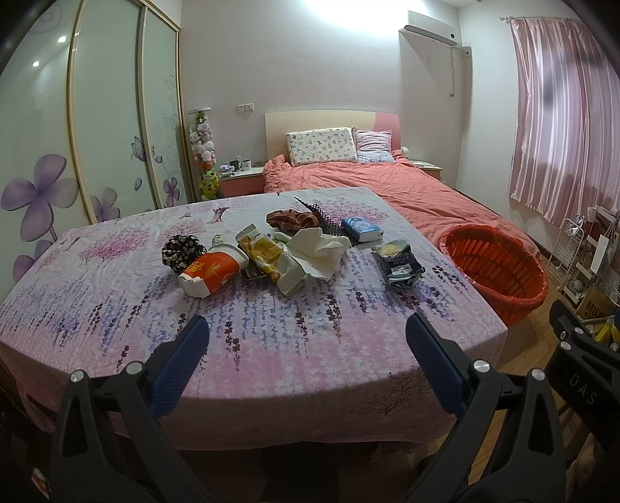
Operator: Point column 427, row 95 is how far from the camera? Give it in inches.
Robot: Around 86in.
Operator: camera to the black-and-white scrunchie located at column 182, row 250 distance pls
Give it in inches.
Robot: Approximately 13in.
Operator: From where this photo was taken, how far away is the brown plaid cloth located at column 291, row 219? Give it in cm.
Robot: Roughly 39cm.
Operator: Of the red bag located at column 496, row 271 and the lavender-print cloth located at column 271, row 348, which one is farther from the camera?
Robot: The red bag is the farther one.
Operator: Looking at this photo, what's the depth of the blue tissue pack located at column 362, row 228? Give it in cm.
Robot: I'd say 42cm.
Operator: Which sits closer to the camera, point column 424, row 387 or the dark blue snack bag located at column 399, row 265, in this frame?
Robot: The nearer one is point column 424, row 387.
